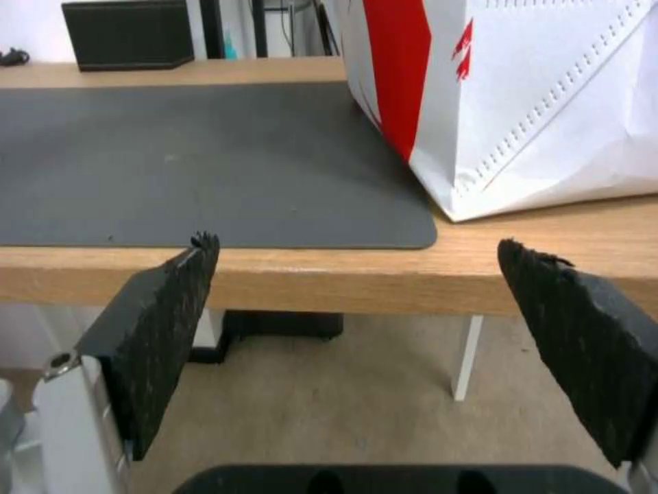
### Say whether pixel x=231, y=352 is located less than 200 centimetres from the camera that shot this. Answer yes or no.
yes

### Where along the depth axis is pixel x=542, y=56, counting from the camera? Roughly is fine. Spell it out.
twenty centimetres

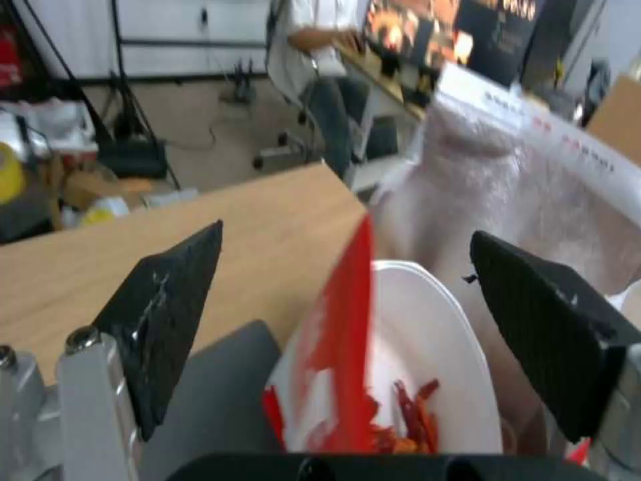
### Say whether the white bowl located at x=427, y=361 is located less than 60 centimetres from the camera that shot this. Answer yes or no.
yes

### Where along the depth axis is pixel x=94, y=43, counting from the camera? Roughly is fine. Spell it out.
two hundred twenty-four centimetres

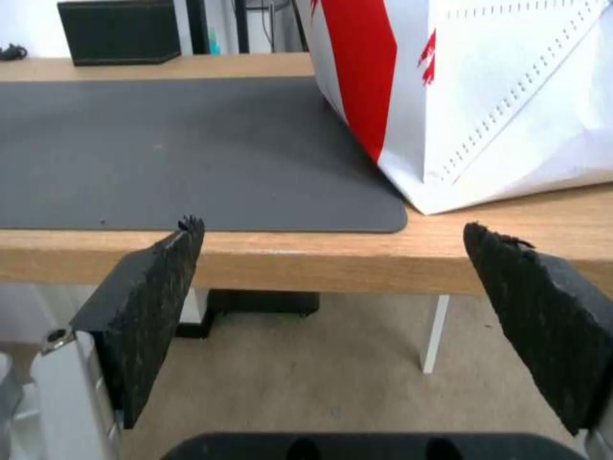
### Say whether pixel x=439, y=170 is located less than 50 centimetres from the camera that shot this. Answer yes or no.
yes

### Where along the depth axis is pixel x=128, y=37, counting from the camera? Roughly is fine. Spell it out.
sixty-six centimetres

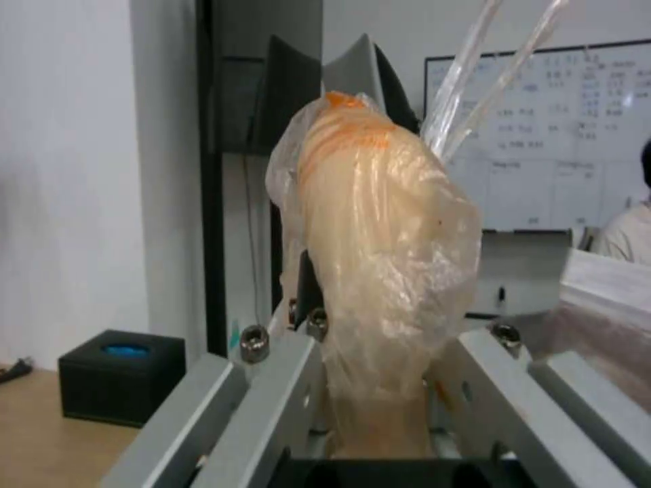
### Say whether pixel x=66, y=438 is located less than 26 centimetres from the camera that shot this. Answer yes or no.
no

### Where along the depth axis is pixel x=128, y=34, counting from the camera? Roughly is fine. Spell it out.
sixty-six centimetres

